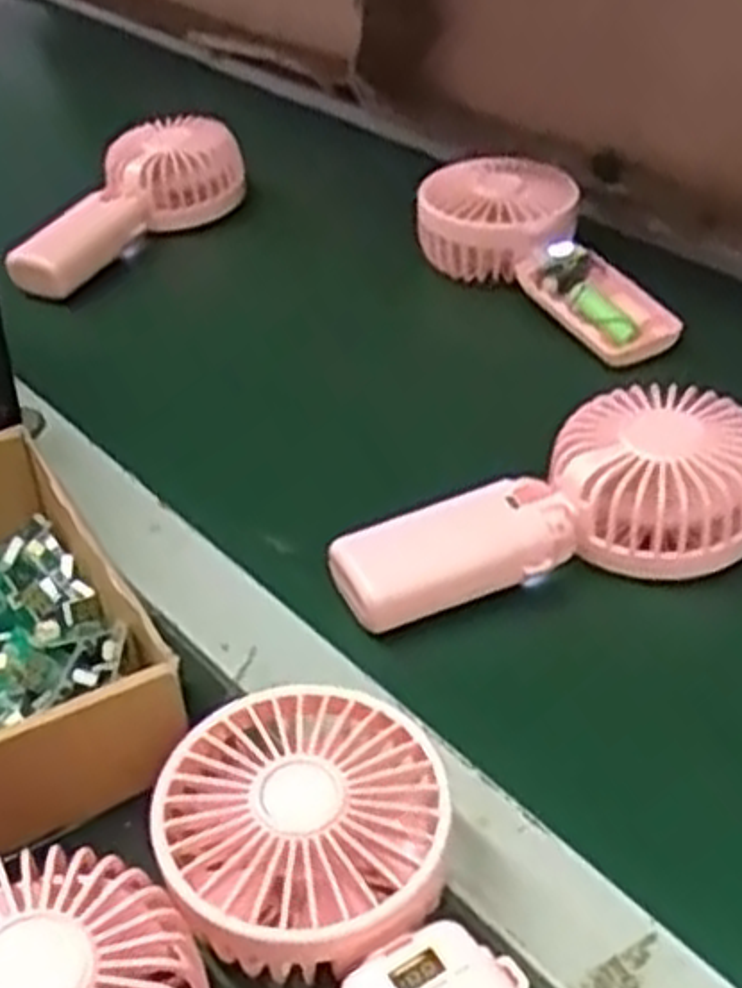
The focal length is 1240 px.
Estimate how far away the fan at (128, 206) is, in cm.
78.4
